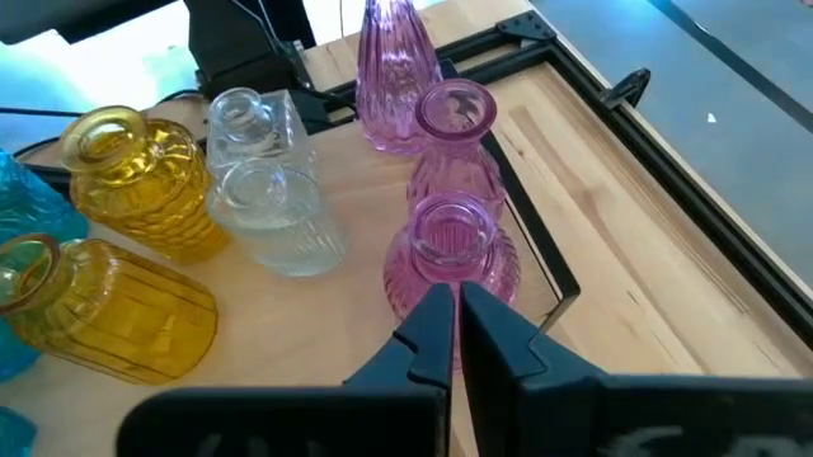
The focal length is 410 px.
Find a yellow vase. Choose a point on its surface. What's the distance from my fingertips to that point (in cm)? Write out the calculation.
Where the fingertips would meet: at (453, 299), depth ≈ 10.9 cm
Yellow vase: at (131, 154), depth ≈ 22.0 cm
Forward = object depth − fingertip depth = 22.0 − 10.9 = 11.1 cm
Right of the fingertips ≈ -16.2 cm
Down from the fingertips ≈ -5.9 cm
Straight-line distance = √(forward² + right² + down²) = √(11.1² + (-16.2)² + (-5.9)²) = 20.5 cm
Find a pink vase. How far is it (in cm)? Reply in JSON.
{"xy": [399, 69], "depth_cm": 25.5}
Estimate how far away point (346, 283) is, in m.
0.276
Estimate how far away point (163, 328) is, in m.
0.222
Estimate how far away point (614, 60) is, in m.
1.716
